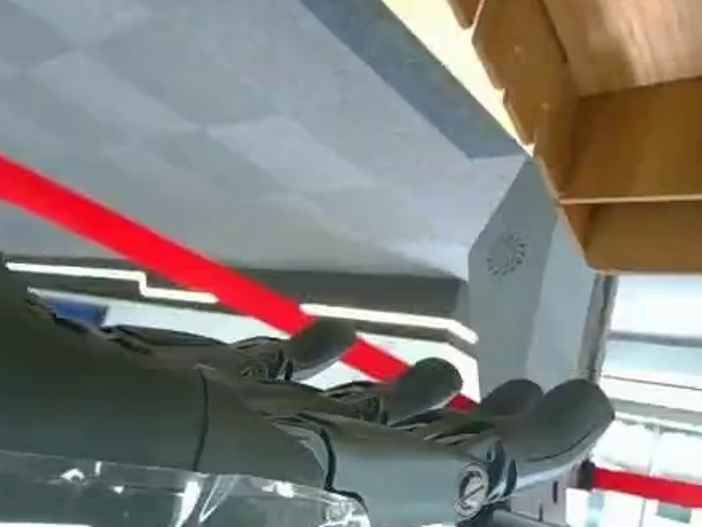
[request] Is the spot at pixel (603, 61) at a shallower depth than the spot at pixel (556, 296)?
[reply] yes
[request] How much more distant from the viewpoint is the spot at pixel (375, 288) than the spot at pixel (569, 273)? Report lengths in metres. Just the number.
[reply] 2.37
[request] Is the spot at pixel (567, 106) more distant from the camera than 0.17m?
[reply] yes
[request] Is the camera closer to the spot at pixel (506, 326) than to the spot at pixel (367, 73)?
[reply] yes
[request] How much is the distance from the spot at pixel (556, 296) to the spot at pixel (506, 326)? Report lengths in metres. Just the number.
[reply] 0.12
